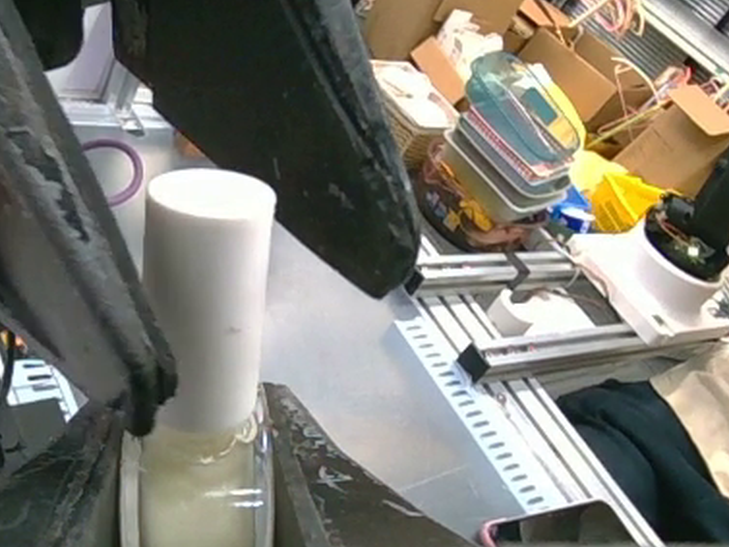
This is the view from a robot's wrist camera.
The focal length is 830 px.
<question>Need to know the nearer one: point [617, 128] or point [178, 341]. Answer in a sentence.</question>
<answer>I'd say point [178, 341].</answer>
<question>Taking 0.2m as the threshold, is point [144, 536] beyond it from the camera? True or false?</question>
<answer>False.</answer>
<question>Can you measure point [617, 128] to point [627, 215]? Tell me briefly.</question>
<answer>Estimated: 0.68m.</answer>
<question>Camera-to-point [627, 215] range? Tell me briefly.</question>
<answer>Approximately 3.01m.</answer>
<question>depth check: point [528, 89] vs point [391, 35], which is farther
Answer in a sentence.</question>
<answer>Point [391, 35] is further.</answer>
